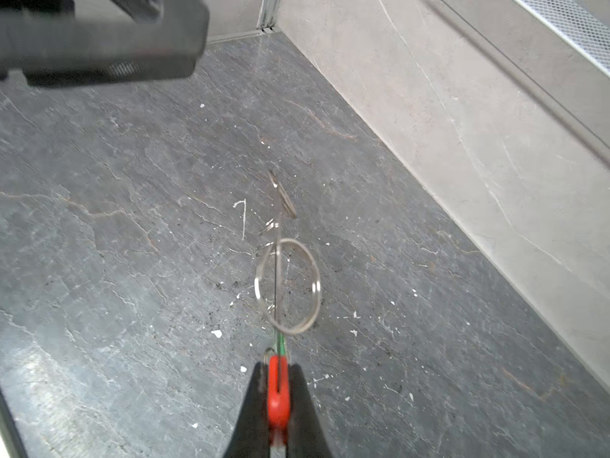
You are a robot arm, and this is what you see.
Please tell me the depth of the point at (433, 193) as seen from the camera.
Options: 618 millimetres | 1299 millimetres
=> 618 millimetres
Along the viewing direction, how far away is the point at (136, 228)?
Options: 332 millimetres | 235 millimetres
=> 332 millimetres
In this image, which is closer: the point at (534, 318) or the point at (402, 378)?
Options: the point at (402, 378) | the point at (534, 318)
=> the point at (402, 378)
